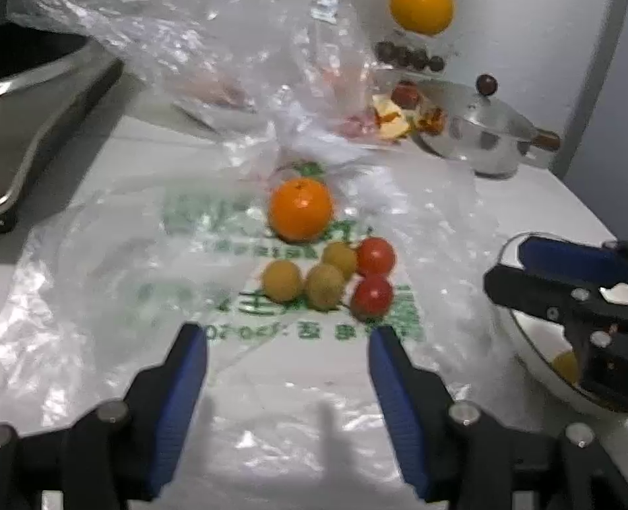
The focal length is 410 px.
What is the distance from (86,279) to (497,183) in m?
0.439

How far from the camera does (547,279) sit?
14.5 centimetres

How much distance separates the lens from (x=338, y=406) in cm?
19.9

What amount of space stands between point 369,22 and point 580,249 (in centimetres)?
57.4

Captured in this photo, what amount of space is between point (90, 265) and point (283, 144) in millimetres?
163

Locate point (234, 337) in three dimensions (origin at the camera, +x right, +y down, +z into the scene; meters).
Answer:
(-0.044, 0.046, 0.219)

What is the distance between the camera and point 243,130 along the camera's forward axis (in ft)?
1.239

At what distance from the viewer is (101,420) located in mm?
69

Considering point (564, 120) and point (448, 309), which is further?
point (564, 120)

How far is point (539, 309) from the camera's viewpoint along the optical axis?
145mm

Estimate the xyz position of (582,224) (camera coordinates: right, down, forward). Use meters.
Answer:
(0.340, -0.033, 0.428)

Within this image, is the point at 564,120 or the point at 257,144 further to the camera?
the point at 564,120

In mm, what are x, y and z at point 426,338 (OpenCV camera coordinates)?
(72, 53, 247)

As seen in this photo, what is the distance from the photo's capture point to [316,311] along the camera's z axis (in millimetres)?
247

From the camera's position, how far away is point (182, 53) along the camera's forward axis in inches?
13.77

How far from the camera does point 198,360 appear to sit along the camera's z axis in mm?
106

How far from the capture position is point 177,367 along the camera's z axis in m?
0.092

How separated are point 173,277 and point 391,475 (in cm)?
16.9

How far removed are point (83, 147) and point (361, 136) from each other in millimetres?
284

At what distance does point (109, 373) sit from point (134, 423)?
0.121m

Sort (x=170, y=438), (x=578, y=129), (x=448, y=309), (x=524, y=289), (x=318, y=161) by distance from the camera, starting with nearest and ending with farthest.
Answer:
(x=170, y=438) → (x=524, y=289) → (x=448, y=309) → (x=318, y=161) → (x=578, y=129)

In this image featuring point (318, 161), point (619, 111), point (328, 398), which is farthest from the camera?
point (619, 111)

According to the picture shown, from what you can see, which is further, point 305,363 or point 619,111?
point 619,111
